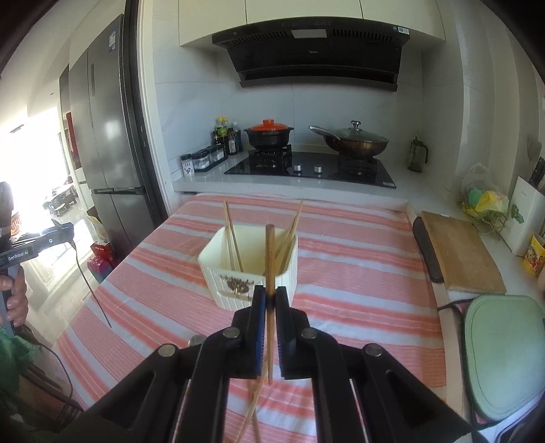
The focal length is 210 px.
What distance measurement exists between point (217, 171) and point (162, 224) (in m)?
0.406

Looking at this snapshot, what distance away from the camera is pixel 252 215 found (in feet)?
2.307

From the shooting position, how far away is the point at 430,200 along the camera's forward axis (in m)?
0.623

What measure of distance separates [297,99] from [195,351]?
1306 mm

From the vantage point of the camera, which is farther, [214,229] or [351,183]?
[351,183]

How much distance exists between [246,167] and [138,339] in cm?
85.7

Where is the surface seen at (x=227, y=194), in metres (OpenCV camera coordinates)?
(-0.177, -0.175, 0.858)

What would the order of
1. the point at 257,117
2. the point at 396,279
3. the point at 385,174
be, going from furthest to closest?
the point at 257,117, the point at 385,174, the point at 396,279

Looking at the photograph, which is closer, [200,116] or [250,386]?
[250,386]

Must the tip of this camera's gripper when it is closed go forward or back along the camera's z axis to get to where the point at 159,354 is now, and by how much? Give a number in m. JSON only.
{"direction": "back", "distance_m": 0.071}

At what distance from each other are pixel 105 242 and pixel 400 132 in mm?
2535

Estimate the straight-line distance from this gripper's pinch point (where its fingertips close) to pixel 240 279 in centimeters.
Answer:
20.6

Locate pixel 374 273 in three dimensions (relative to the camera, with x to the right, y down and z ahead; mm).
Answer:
(250, 90, 448)

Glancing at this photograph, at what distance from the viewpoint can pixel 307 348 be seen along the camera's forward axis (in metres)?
0.070

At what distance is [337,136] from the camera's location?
29.94 inches

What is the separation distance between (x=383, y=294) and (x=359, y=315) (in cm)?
8.2

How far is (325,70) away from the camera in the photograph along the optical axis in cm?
80.9

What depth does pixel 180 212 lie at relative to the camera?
766 mm

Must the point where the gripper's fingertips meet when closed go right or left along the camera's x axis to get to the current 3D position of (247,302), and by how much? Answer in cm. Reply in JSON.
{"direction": "left", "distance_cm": 4.0}

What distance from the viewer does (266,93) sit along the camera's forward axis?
1.066 m

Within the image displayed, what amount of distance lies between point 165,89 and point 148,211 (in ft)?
2.173

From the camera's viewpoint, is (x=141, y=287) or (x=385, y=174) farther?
(x=385, y=174)

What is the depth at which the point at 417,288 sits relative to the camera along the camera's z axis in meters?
0.393

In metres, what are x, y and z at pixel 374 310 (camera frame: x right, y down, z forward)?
(0.214, 0.152, 0.369)

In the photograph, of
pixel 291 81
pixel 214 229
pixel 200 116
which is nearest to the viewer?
pixel 214 229

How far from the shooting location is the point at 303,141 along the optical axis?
1188mm

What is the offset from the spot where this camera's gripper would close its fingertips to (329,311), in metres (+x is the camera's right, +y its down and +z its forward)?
(0.118, 0.114, 0.256)
